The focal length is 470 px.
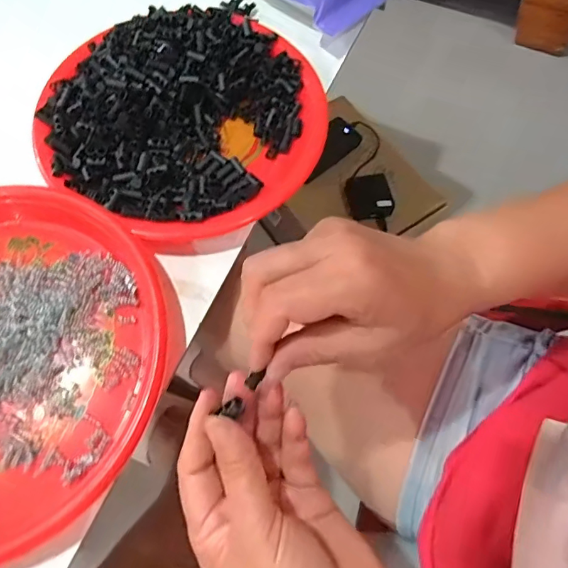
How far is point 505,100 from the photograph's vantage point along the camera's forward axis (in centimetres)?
140.5

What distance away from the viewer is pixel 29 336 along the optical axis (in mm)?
333

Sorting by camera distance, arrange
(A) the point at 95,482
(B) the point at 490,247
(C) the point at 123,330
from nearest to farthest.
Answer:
1. (B) the point at 490,247
2. (A) the point at 95,482
3. (C) the point at 123,330

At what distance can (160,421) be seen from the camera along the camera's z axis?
75.2 centimetres

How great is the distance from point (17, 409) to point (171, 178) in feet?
0.685

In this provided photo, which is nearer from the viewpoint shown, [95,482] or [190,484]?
[190,484]

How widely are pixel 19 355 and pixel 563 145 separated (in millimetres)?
1583

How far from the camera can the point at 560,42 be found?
3.873 ft

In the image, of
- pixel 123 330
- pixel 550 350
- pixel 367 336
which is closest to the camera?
pixel 367 336

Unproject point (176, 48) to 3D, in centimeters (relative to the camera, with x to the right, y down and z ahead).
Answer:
(-9.9, -21.6, 39.7)

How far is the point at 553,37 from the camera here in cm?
116.4

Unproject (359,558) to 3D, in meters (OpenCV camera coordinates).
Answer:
(0.032, 0.125, 0.247)

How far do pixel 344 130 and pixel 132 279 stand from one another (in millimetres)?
696

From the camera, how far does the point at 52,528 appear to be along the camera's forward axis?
0.949 ft

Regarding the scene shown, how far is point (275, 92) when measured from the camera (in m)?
0.421

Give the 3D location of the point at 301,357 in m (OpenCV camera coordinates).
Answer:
(0.006, 0.034, 0.243)

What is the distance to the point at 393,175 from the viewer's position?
0.928m

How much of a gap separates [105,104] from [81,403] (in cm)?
24.3

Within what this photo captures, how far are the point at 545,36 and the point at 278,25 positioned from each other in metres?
0.964

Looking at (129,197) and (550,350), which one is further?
(550,350)

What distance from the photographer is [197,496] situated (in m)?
0.250

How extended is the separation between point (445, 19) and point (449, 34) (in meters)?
0.047
